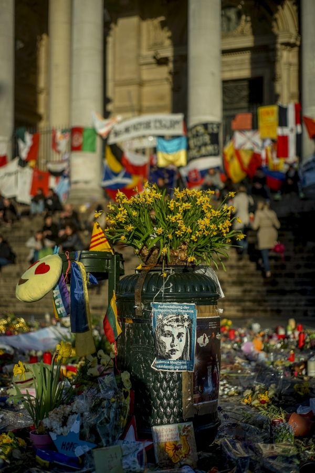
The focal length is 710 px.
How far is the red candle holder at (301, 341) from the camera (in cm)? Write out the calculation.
Edges: (302, 331), (300, 349)
True size: about 28.4 cm
Size in pixels = sqrt((302 - 300)^2 + (349 - 331)^2) = 18 px
Distance from the camera = focal length * true size / size in pixels = 710 * 28.4 / 18 = 1120.2 cm
